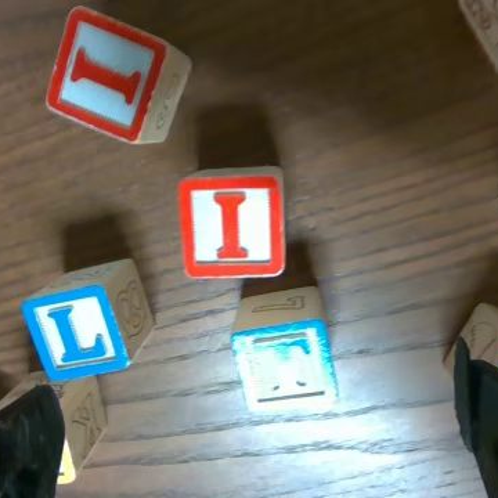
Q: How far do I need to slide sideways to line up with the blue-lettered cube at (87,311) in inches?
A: left 2.0
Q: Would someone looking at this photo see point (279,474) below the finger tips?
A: yes
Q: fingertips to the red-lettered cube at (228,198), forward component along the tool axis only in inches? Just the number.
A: 2.0
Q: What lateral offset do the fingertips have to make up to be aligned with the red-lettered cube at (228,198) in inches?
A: left 0.2
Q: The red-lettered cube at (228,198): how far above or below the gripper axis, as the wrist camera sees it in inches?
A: up 1.2
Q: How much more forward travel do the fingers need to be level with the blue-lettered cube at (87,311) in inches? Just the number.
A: 2.0
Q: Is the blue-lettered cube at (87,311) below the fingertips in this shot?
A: no
